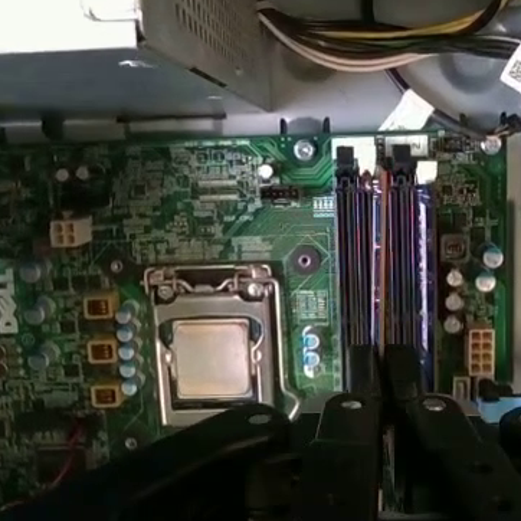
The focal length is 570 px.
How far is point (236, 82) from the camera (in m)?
0.152
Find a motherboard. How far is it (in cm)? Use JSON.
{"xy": [85, 298], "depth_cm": 21.9}
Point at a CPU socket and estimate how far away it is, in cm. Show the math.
Pixel: (216, 313)
Edge pixels: (155, 348), (281, 332)
Apparent size = √((281 - 155)² + (348 - 332)²) = 127 px
True size ≈ 5.0 cm
Depth = focal length · true size / apparent size = 570 · 5.0 / 127 = 22.4 cm
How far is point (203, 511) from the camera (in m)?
0.096
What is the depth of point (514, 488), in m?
0.083
